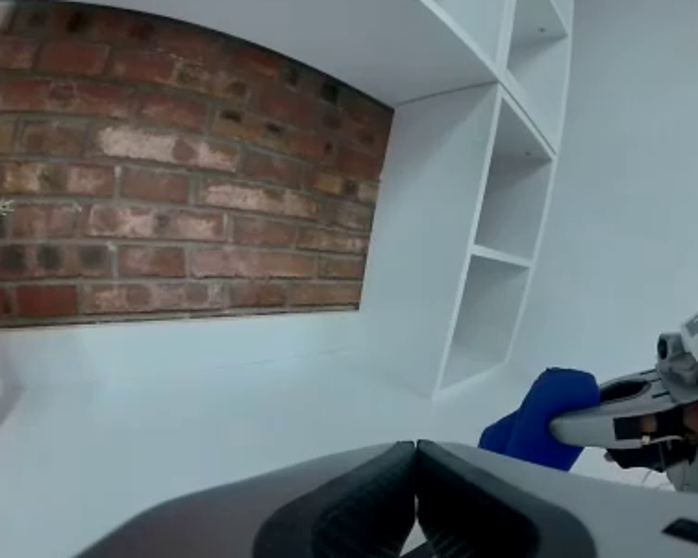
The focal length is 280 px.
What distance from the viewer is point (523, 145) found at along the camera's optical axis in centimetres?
47.1

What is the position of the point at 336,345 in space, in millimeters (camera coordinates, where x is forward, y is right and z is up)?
(564, -28, -135)

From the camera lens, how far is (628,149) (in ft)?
1.409

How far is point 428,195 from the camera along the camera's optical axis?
17.06 inches

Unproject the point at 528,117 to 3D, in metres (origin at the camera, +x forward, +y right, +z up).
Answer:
(0.388, 0.295, 0.290)

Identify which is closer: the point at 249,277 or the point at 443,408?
the point at 443,408

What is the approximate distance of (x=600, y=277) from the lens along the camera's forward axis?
1.623ft

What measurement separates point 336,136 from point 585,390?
0.589 m

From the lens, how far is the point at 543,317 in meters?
0.597

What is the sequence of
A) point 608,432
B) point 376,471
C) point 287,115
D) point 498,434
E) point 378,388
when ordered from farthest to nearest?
point 287,115 > point 378,388 > point 498,434 > point 608,432 > point 376,471

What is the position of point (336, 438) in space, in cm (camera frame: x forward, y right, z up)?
(31.5, -2.2, -19.3)

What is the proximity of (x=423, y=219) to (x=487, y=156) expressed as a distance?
14.1 centimetres

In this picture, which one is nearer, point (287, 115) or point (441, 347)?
point (441, 347)

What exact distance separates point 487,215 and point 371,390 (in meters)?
0.479

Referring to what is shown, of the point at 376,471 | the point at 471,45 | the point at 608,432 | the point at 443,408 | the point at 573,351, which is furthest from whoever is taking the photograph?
the point at 573,351

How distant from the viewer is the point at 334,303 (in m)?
0.649

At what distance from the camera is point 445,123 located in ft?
1.334

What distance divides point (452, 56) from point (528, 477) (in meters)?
0.445

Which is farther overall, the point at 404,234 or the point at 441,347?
the point at 404,234

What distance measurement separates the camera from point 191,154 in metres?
0.428

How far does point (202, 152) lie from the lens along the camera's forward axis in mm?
437

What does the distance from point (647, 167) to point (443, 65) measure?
545 millimetres

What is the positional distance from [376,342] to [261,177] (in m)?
0.371
